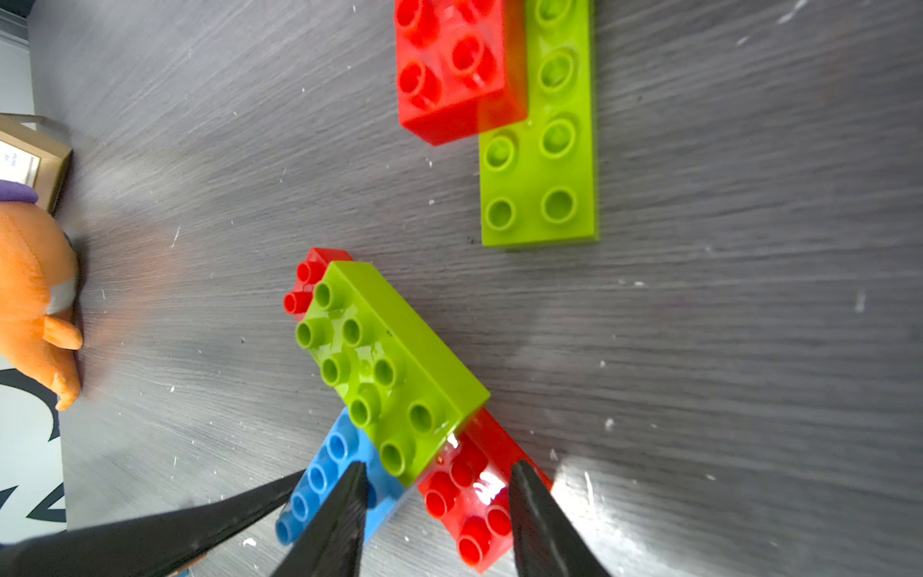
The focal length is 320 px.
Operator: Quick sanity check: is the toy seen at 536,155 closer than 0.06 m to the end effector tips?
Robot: No
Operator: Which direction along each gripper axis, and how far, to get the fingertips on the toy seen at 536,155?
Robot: Right: 0.025 m, up: 0.079 m, forward: 0.035 m
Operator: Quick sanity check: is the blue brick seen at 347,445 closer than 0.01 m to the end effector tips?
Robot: No
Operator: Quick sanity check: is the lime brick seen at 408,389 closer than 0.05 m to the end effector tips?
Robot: Yes
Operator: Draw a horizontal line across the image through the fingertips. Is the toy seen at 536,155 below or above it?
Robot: Above
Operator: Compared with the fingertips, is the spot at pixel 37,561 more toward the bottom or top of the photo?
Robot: Bottom
